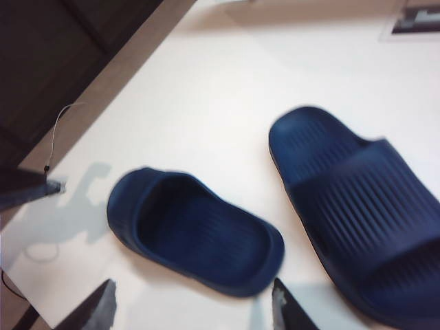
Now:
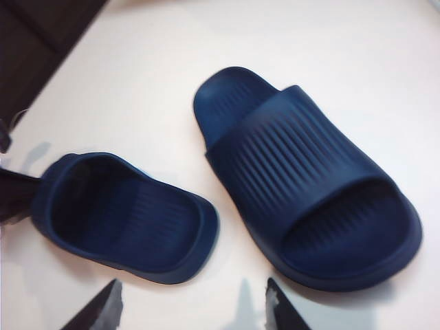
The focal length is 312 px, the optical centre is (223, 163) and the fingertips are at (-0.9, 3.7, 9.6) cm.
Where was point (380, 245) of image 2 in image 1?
out of view
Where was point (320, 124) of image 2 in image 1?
[410, 180]
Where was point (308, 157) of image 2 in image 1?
[397, 209]
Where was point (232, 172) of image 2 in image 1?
[317, 212]
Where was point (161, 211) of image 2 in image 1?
[231, 231]
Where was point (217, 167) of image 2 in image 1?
[300, 204]
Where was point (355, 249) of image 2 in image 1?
[432, 297]
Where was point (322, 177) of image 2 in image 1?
[410, 228]
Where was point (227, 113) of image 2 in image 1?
[303, 150]
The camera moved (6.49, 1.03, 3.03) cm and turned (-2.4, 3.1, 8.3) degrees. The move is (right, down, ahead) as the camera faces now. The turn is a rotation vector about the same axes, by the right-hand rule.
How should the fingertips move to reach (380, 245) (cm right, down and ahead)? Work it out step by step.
Same point in image 1: out of view, so can't triangulate
Estimated depth: about 20.7 cm
Right of the camera = (x - centre x) * depth / focal length = (380 - 223) * 20.7 / 312 = 10.4 cm
Down from the camera = (y - centre y) * depth / focal length = (245 - 163) * 20.7 / 312 = 5.4 cm
From the fingertips = (right, down, depth) - fingertips = (10.4, 5.4, 20.7) - (-0.9, 3.7, 9.6) = (11.3, 1.7, 11.1) cm
Would the fingertips close on that exact spot? no
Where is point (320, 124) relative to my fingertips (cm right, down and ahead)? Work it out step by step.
Same point in image 1: (410, 180)
Lens distortion: small
Without the rotation = (410, 180) rotated by (2.4, -3.1, -8.3) degrees = (387, 141)
Shift in x = 387 - 320 = 67 px
Pixels from centre = 387 - 223 = 164 px
Depth = (focal length * move right - pixels from centre * move ahead) / shift = (312 * 6.49 - 164 * 3.03) / 67 = (2024.88 - 496.92) / 67 = 1527.96 / 67 = 22.8 cm
Right of the camera = (x - centre x) * depth / focal length = (320 - 223) * 22.8 / 312 = 7.1 cm
Down from the camera = (y - centre y) * depth / focal length = (124 - 163) * 22.8 / 312 = -2.9 cm
From the fingertips = (right, down, depth) - fingertips = (7.1, -2.9, 22.8) - (-0.9, 3.7, 9.6) = (8.0, -6.6, 13.2) cm
Would the fingertips close on that exact spot? no
